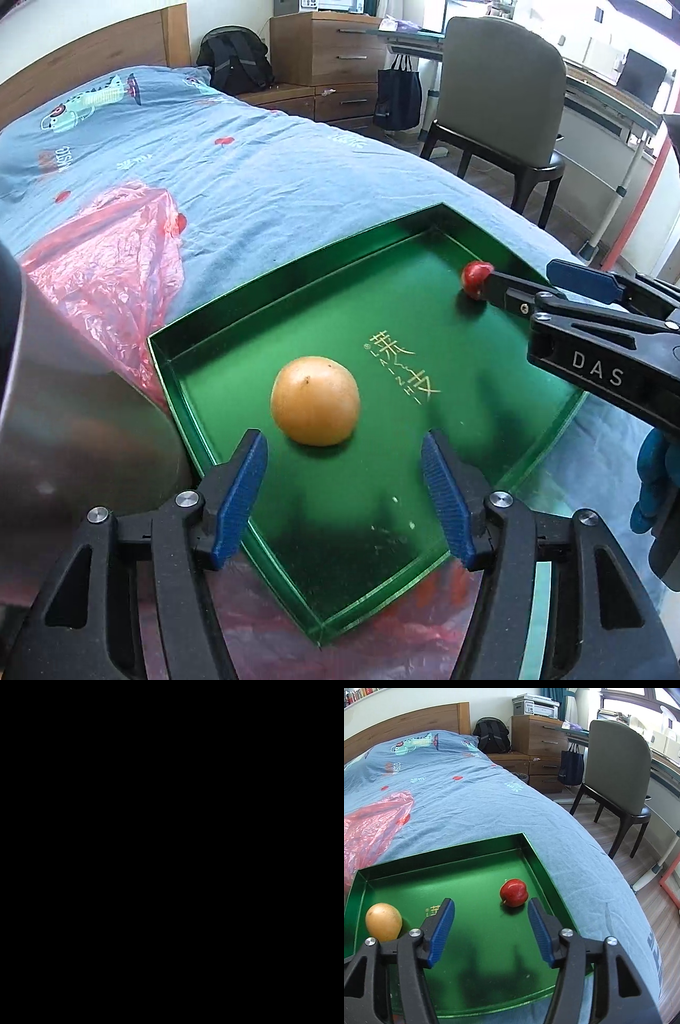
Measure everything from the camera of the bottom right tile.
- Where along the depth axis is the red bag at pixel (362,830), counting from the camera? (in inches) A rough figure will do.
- 13 inches
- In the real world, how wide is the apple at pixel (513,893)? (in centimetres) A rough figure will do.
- 3 centimetres
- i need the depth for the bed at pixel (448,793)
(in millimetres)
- 442 millimetres
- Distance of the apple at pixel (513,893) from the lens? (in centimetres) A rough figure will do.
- 18 centimetres
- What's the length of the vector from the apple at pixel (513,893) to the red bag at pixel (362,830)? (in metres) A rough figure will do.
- 0.42 metres
